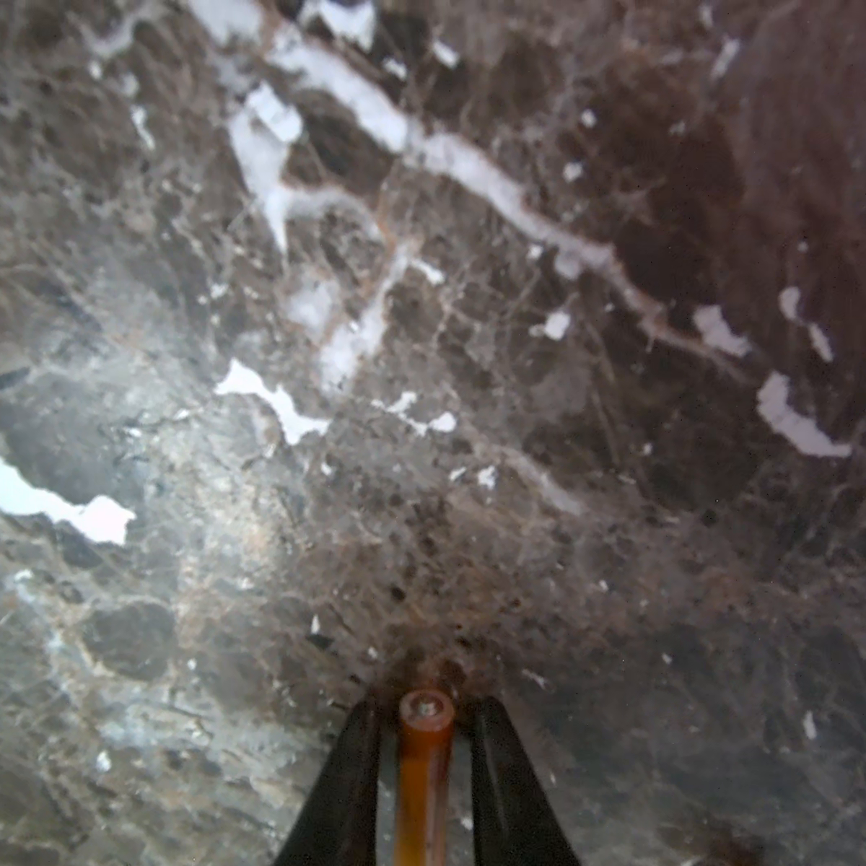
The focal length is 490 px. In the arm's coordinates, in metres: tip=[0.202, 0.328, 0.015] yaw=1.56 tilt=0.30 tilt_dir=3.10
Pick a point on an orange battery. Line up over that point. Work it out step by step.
Orange battery: pixel (426, 708)
Spot straight below the gripper: (417, 726)
Gap right in the picture ≈ 0.002 m
Gap up in the picture ≈ 0.004 m
Picture right, in the arm's axes = (cos(yaw), sin(yaw)) = (cos(1.56), sin(1.56)) = (0.011, 1.000)
Picture up, in the arm's axes = (-sin(yaw), cos(yaw)) = (-1.000, 0.011)
Move = gap right × picture right + gap up × picture up = 0.002 × (0.011, 1.000) + 0.004 × (-1.000, 0.011) = (-0.004, 0.002) m
New position = tip + move = (0.202, 0.328) + (-0.004, 0.002) = (0.198, 0.330) m
Distance to move = √((-0.004)² + 0.002²) = 0.004 m
Already lined up (within 0.02 m)? 0.004 < 0.02, so yes
